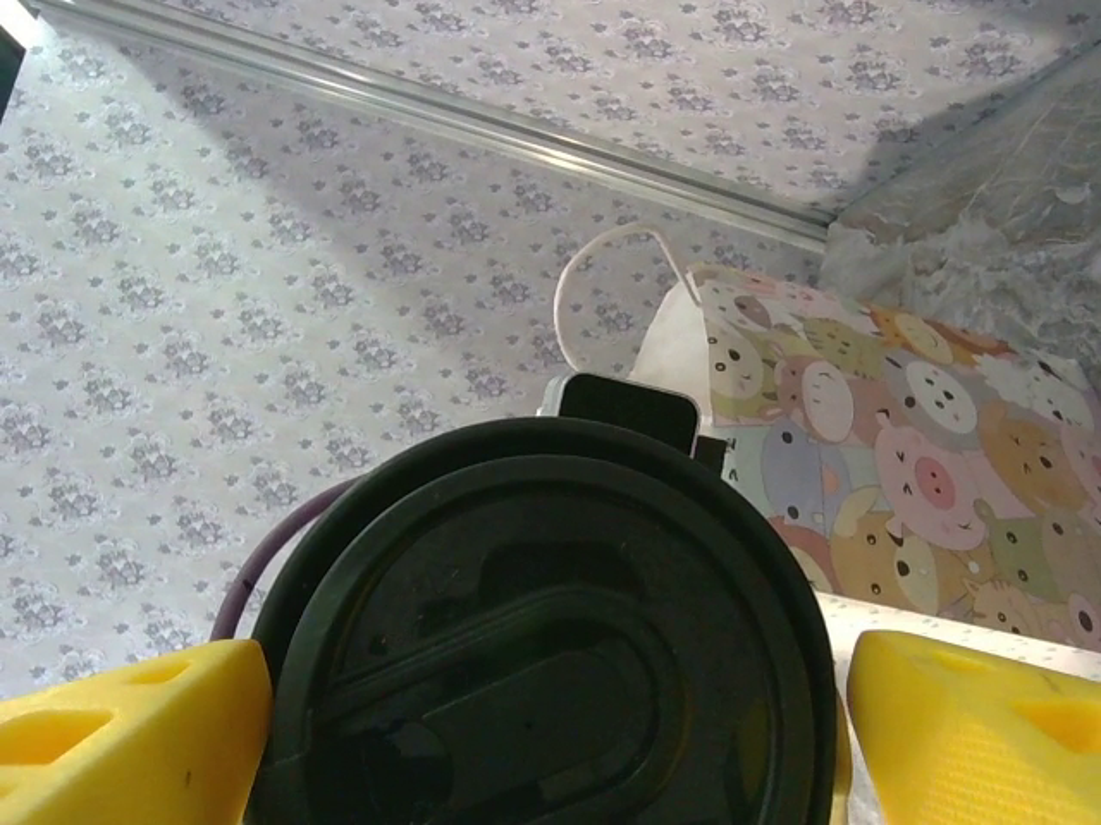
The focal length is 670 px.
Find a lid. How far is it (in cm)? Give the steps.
Position in the image: (541, 623)
Endpoints: (258, 622), (821, 622)
Size in the image = 821 − 258 = 563 px
Actual size ≈ 8.1 cm
Depth = focal length × actual size / size in the image = 670 × 8.1 / 563 = 9.6 cm
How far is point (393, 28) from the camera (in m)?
0.684
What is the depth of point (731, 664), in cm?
9.3
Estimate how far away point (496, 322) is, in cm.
79.5
